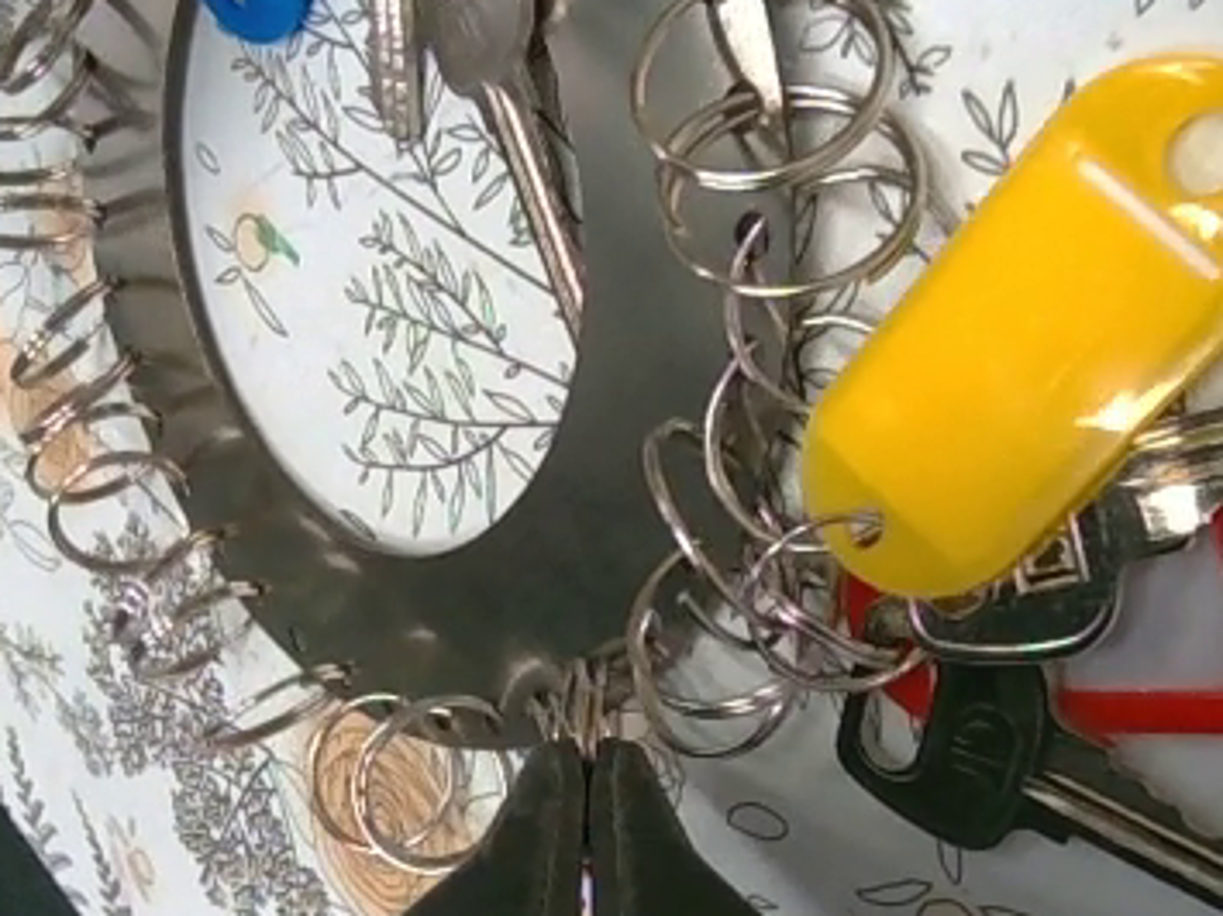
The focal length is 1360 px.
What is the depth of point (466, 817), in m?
0.191
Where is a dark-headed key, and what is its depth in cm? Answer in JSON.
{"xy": [997, 769], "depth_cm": 12.5}
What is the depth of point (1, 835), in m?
0.331
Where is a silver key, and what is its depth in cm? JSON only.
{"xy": [477, 15], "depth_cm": 14.4}
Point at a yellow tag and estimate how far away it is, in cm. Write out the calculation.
Location: (1148, 222)
Endpoints: (958, 236), (1154, 415)
Apparent size = √((1154 − 958)² + (415 − 236)²) = 265 px
Real size ≈ 2.1 cm
Distance = focal length × real size ÷ apparent size = 1360 × 2.1 ÷ 265 = 10.8 cm
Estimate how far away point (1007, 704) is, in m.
0.122
